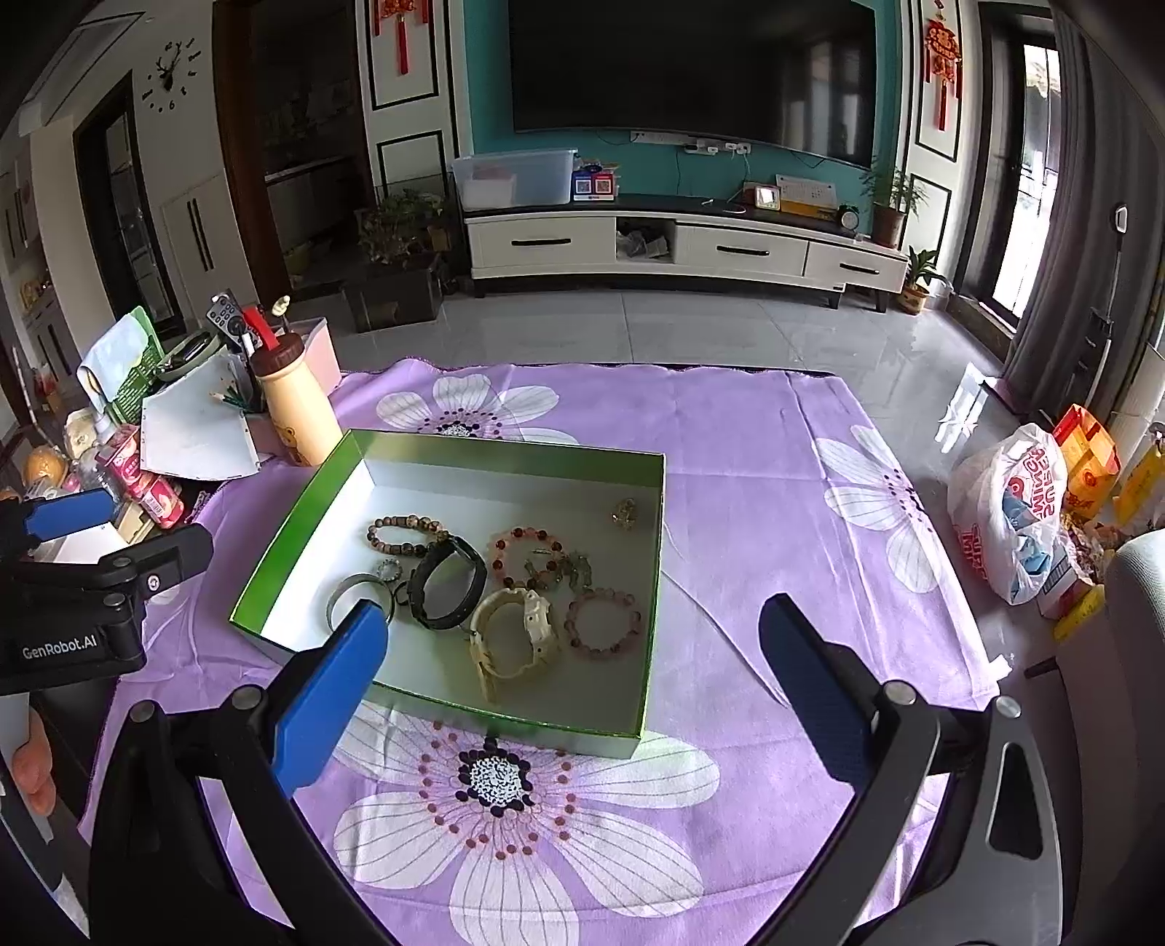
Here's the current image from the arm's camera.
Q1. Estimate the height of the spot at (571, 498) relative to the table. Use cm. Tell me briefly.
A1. Measured up from the table, the spot at (571, 498) is at 1.7 cm.

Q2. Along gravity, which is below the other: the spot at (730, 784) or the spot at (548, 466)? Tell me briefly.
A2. The one that's lower is the spot at (730, 784).

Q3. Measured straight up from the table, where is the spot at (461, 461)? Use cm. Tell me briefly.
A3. Relative to the table, the height of the spot at (461, 461) is 4.7 cm.

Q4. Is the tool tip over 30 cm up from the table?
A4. No.

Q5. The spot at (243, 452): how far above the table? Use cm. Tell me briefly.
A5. Measured up from the table, the spot at (243, 452) is at 4.2 cm.

